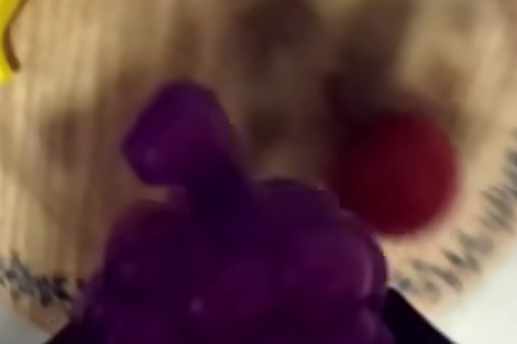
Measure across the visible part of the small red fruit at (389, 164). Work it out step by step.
Real size ≈ 3.9 cm
Opposite edges: (363, 129), (434, 222)
Size in the image = √((434 - 363)² + (222 - 129)²) = 117 px
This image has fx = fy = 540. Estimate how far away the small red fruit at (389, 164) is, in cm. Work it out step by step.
Depth = focal length × real size / size in the image = 540 × 3.9 / 117 = 18.0 cm
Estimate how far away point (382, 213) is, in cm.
17.4
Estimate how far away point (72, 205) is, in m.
0.198
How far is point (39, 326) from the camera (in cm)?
21.1
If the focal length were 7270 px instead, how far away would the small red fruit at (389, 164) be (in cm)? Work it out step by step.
Depth = focal length × real size / size in the image = 7270 × 3.9 / 117 = 242.3 cm
